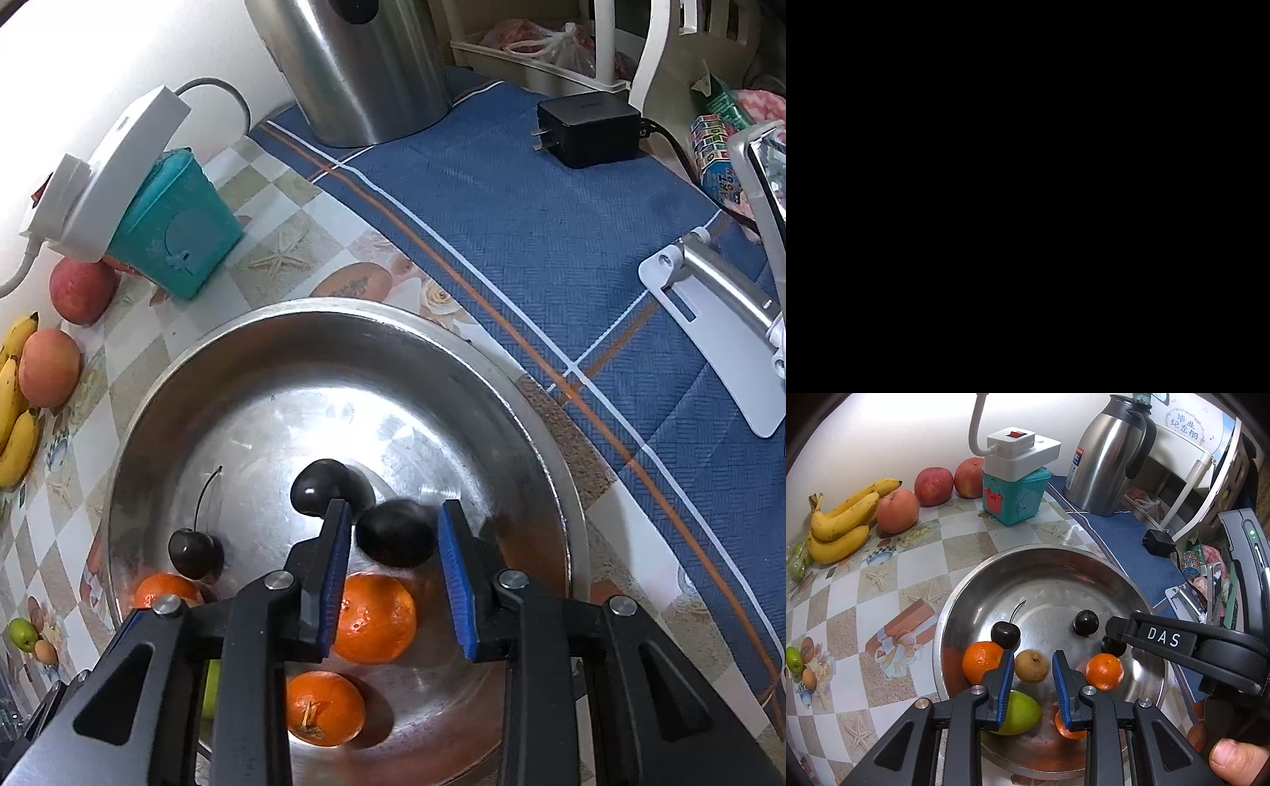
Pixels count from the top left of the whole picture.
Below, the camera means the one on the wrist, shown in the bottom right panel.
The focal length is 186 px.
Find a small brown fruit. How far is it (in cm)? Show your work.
Location: (1031, 666)
Edge pixels: (1032, 648), (1032, 683)
Size in pixels = 683 - 648 = 35 px
True size ≈ 2.5 cm
Depth = focal length * true size / size in pixels = 186 * 2.5 / 35 = 13.3 cm
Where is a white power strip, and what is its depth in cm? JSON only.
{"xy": [1022, 453], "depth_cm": 15.5}
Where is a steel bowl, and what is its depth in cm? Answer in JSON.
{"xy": [974, 587], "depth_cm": 16.9}
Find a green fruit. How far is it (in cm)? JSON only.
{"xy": [1022, 713], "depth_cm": 11.8}
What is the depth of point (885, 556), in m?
0.193
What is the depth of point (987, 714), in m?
0.064
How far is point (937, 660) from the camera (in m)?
0.127
